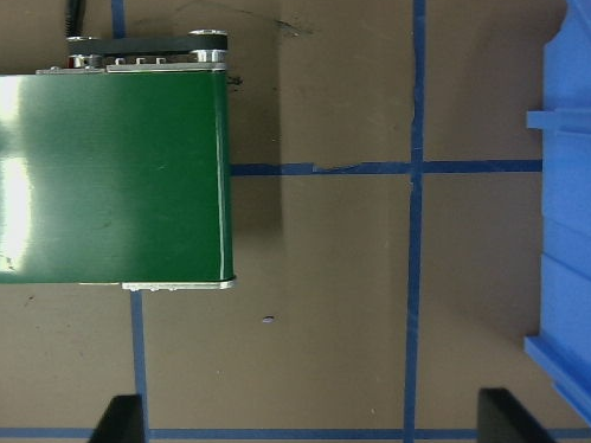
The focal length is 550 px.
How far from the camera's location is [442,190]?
453 mm

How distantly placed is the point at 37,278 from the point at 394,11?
0.336 m

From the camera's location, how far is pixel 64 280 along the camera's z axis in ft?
1.284

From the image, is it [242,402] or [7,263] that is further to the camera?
[242,402]

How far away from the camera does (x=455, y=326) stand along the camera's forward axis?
18.82 inches

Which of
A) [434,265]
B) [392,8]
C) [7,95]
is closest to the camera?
[7,95]

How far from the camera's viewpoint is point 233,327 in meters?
0.475

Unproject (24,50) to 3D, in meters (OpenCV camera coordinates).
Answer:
(-0.217, -0.137, 0.423)

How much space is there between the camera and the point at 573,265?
0.407m

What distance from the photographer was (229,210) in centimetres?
38.9

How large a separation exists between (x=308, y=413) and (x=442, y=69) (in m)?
0.314

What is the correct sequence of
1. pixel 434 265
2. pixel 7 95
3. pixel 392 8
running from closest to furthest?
pixel 7 95
pixel 392 8
pixel 434 265

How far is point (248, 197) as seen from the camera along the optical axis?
1.477 ft

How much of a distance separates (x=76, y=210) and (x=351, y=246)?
21.9 centimetres

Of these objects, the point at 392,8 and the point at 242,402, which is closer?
the point at 392,8

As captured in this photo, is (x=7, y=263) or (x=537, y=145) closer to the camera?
(x=7, y=263)

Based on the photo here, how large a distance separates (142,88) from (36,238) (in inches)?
5.27

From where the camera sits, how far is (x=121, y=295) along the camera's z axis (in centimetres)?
46.7

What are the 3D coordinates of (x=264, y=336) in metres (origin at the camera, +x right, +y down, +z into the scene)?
(-0.027, 0.100, 0.477)

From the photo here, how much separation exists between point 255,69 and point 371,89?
9.4 cm

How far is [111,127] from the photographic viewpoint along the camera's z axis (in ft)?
1.228

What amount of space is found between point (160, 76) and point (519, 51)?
277mm

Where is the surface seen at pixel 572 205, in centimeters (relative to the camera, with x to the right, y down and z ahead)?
(19.7, -1.2, 39.9)
